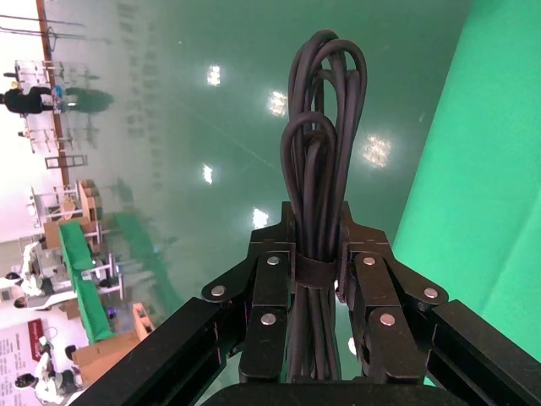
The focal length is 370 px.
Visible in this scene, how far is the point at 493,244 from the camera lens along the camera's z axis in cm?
32.8

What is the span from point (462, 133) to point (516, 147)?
0.161ft

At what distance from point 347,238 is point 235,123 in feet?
1.850

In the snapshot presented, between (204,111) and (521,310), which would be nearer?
(521,310)

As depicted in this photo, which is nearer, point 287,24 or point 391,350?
point 391,350

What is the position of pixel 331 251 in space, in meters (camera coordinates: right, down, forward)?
(0.025, 0.020, 0.149)

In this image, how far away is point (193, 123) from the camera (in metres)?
0.818

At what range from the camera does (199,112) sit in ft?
2.563

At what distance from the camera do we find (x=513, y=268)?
1.043 ft

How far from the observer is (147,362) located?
85mm

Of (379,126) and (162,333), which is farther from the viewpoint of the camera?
(379,126)

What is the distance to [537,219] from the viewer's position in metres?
0.295

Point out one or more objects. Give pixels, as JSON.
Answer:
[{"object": "data cable", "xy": [320, 128]}]

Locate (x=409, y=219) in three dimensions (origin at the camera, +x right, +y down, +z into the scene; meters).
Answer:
(0.155, 0.018, 0.400)

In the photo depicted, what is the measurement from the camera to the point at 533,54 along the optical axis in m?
0.274

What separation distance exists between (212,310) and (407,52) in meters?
0.352

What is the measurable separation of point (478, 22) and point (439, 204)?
0.553ft

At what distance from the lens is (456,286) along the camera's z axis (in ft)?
1.203
